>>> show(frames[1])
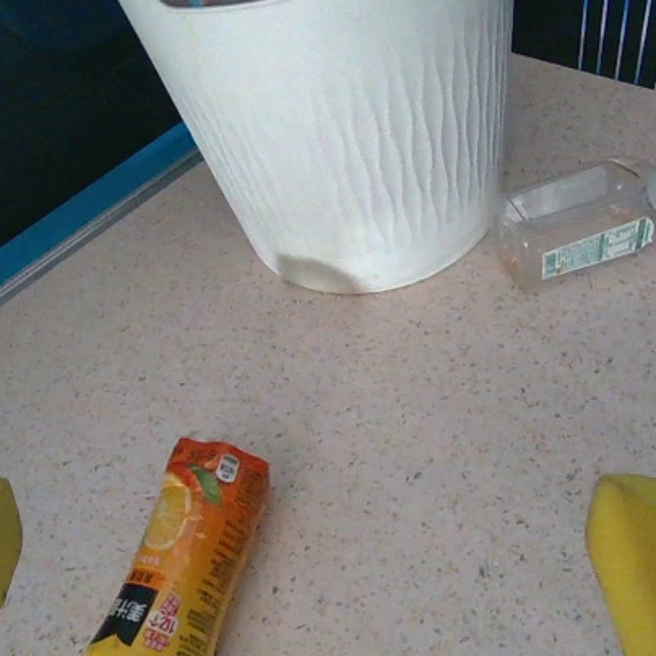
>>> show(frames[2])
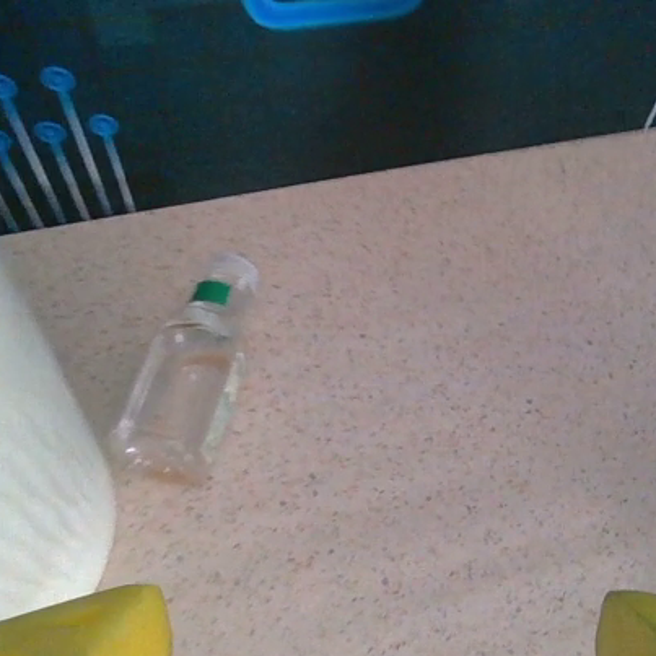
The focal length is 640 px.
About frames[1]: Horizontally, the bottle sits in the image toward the right.
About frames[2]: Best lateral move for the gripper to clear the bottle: right.
